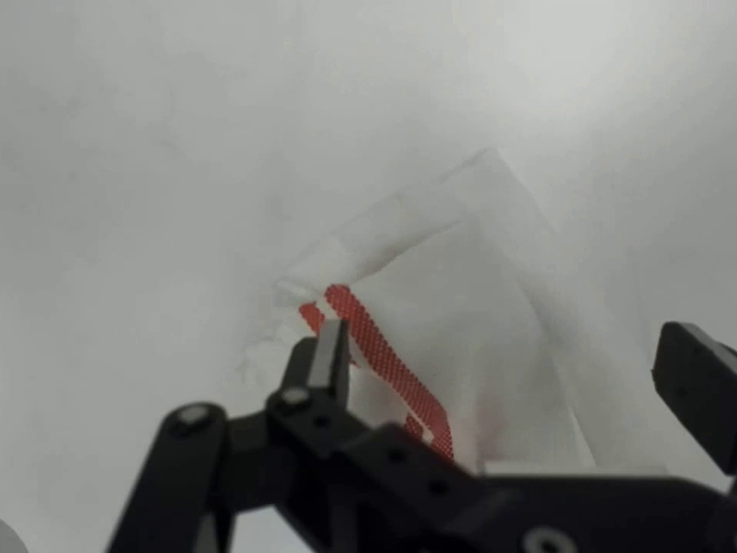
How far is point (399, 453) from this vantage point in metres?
0.093

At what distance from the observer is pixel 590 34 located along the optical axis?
0.215 m

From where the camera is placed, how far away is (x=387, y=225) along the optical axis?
9.84 inches

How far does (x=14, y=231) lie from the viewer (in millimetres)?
329

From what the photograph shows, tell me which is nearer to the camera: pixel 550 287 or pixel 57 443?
pixel 550 287

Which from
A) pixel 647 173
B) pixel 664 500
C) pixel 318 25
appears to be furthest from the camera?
pixel 318 25

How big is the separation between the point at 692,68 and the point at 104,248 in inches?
11.39

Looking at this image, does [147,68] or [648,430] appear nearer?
[648,430]

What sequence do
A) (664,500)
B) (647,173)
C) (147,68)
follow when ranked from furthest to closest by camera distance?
1. (147,68)
2. (647,173)
3. (664,500)

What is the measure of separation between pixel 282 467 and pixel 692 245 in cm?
18.4

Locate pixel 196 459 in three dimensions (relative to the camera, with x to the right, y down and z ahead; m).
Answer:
(-0.030, 0.032, 0.099)

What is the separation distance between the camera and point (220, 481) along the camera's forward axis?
100 millimetres

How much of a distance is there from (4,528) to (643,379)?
0.399 meters

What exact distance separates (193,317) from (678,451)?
23.7 cm

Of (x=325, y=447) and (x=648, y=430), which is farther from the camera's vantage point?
(x=648, y=430)

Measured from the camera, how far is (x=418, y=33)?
0.235 meters

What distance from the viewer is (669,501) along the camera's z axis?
89 mm

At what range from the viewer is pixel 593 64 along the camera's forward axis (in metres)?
0.216

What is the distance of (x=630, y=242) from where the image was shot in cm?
22.4

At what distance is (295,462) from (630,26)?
0.199 meters

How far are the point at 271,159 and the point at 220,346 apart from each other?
0.102 metres

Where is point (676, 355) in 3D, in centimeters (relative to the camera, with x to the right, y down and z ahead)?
(8.1, 2.1, 14.4)

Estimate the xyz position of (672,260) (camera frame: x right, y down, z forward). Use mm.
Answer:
(122, -6, 220)
